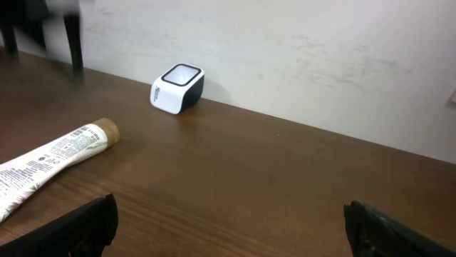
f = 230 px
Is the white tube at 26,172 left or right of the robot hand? left
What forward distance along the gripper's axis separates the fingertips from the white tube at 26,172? 5.9 inches
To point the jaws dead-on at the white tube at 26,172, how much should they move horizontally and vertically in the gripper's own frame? 9.3 inches to the left; 3.5 inches down
